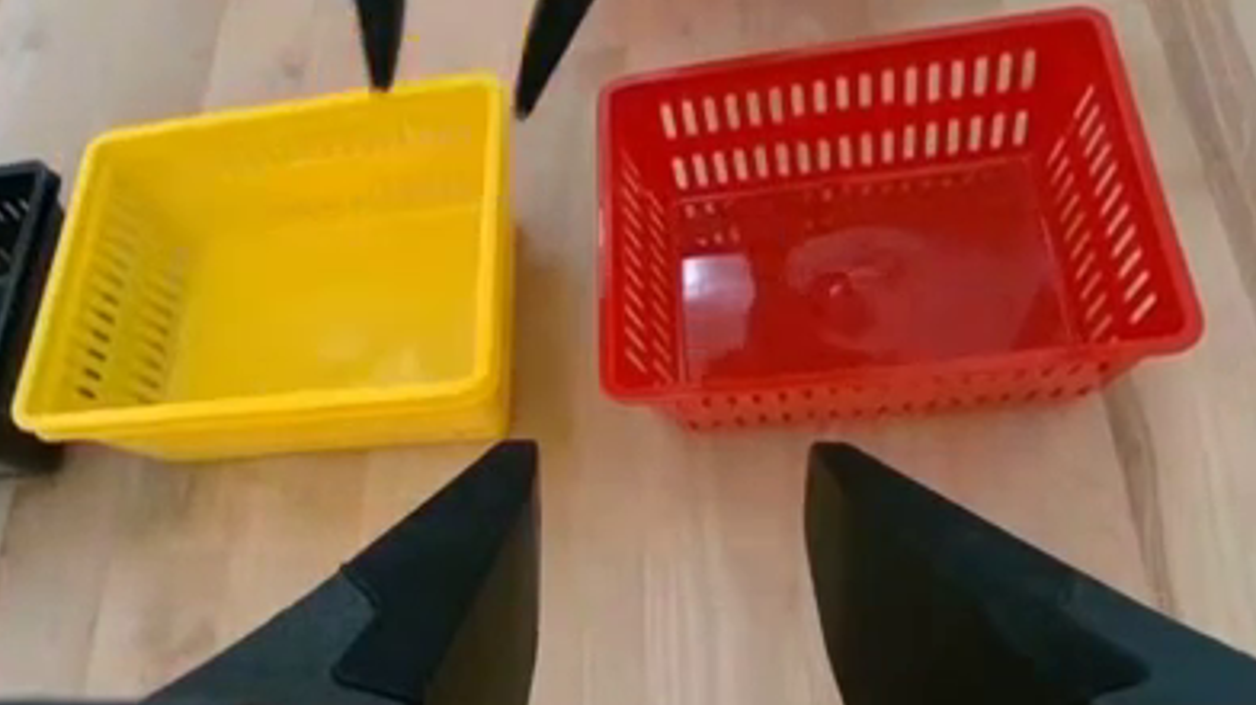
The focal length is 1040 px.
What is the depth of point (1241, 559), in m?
0.28
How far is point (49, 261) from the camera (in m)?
0.36
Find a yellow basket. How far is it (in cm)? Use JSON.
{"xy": [277, 290], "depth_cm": 38.5}
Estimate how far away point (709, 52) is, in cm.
39.6
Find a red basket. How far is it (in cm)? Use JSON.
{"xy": [889, 245], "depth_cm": 33.8}
